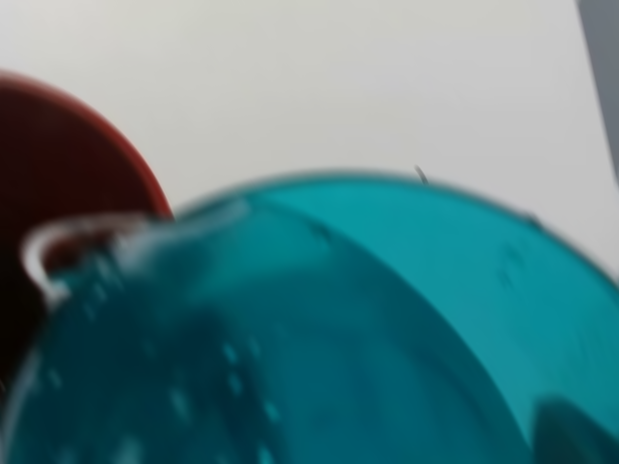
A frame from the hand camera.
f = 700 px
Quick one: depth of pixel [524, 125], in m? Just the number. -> 0.392
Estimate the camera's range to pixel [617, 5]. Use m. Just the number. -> 0.547
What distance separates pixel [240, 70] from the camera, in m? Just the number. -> 0.302
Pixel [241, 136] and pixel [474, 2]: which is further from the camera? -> pixel [474, 2]
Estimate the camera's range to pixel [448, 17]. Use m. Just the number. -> 0.380
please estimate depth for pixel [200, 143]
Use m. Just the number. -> 0.283
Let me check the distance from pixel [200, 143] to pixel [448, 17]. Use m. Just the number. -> 0.173
